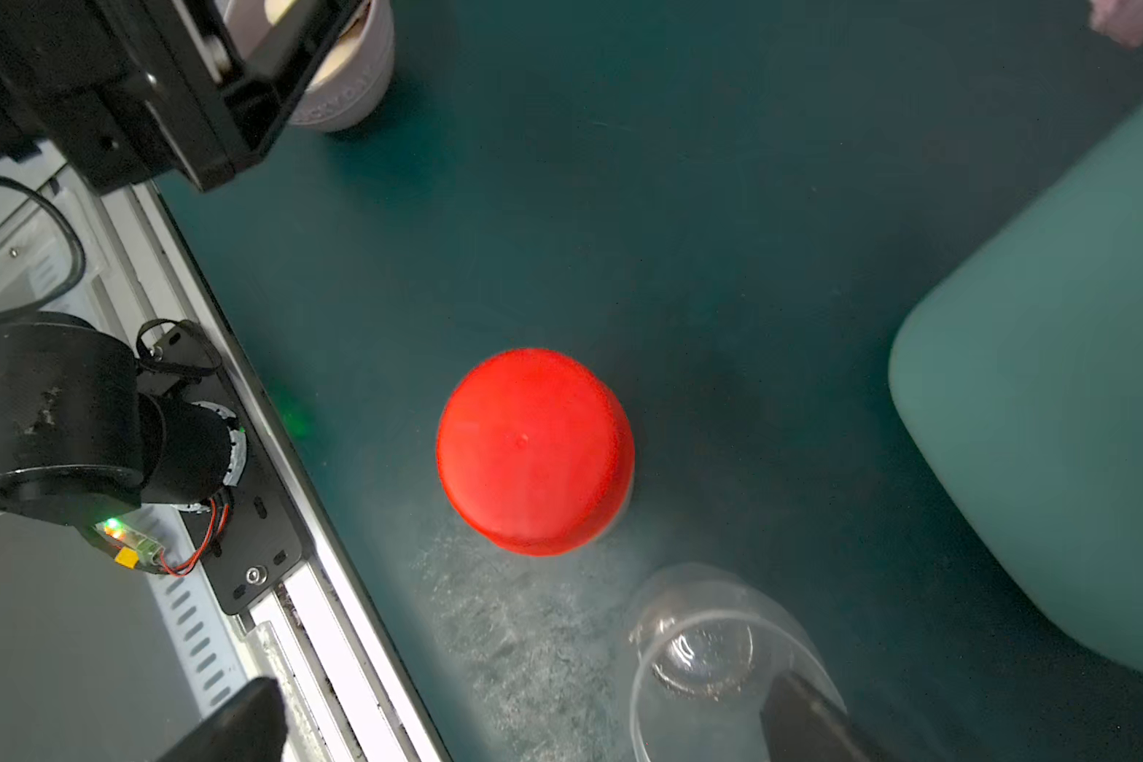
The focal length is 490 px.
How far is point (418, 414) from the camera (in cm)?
32.5
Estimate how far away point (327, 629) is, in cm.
31.0
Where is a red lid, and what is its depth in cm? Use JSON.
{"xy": [533, 451], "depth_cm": 16.9}
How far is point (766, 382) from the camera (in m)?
0.28
